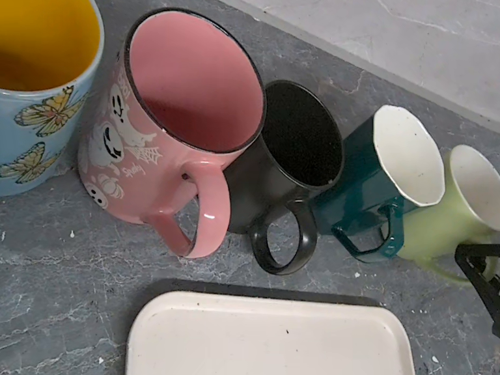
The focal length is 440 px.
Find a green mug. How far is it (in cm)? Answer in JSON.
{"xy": [471, 213], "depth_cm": 37.6}
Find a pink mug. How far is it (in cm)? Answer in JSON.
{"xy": [176, 67], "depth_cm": 27.9}
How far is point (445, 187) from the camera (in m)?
0.381
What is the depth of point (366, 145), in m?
0.335
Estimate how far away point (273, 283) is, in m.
0.373
